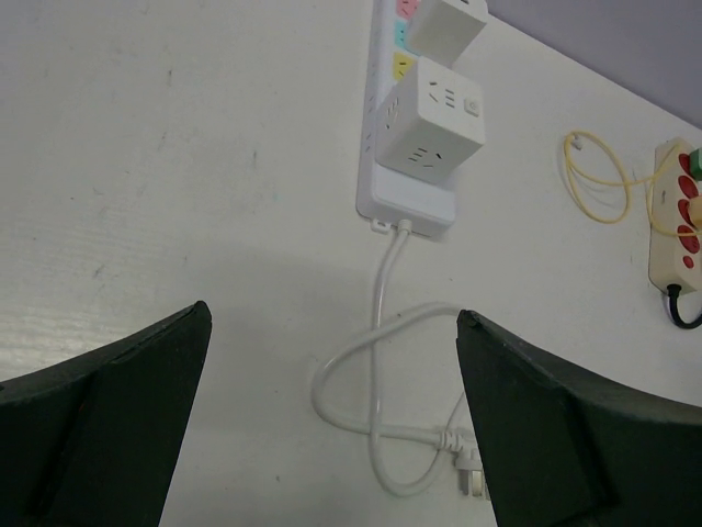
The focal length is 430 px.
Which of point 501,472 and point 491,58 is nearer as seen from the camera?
point 501,472

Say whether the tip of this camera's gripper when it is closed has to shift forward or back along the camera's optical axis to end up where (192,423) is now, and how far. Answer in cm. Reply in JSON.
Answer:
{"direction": "forward", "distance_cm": 9.7}

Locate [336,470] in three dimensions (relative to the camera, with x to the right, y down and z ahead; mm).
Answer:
(-8, 130, 272)

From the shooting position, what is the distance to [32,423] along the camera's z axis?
68 mm

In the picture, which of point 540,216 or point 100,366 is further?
point 540,216

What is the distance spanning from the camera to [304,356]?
0.947 feet

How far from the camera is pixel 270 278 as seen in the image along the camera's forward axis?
29.7 centimetres

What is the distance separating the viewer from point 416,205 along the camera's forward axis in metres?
0.34

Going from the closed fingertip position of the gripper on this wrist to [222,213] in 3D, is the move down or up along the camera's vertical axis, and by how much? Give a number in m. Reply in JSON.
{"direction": "up", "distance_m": 0.054}

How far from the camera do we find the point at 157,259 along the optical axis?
0.884ft

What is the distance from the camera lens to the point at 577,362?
39.8 cm

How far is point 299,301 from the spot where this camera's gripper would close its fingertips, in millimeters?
154

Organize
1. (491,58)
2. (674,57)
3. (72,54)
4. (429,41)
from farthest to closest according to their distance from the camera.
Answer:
(674,57), (491,58), (429,41), (72,54)

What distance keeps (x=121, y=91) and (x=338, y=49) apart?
199mm

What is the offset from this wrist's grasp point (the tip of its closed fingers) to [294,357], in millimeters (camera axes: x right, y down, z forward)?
(-31, 43, 136)

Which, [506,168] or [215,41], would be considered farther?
[506,168]

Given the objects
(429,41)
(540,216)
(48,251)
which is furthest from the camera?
(540,216)

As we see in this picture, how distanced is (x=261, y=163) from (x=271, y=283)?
0.10 m

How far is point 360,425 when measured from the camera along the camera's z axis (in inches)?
11.30

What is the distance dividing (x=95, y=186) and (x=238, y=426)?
0.571 feet

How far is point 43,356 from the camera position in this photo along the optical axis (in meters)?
0.23

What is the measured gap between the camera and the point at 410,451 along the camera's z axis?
298 millimetres

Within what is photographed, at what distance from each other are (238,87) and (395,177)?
0.14 m

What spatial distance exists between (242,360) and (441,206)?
0.633ft

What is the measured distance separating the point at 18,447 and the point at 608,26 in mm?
701

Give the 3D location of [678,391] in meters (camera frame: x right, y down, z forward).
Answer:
(0.347, 0.132, 0.448)

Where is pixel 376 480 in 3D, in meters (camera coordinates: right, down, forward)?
(0.018, 0.141, 0.281)
